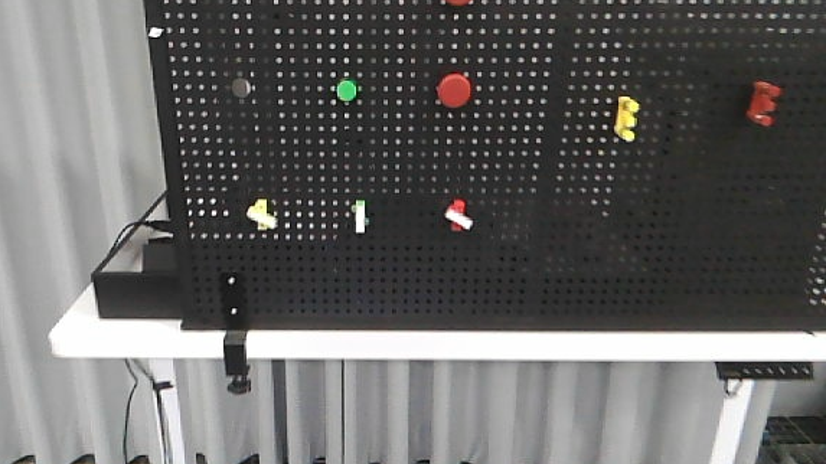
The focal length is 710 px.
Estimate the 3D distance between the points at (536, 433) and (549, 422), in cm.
9.5
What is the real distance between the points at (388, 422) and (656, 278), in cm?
104.4
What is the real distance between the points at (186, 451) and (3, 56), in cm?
100.1
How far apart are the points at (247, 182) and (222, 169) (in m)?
0.035
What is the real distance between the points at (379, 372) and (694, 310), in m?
0.977
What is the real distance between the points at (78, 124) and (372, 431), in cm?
108.1
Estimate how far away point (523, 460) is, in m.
1.991
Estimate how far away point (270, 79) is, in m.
0.858
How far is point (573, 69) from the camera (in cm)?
86.4
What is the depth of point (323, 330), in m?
1.006
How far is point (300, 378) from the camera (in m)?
1.852
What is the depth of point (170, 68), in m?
0.867
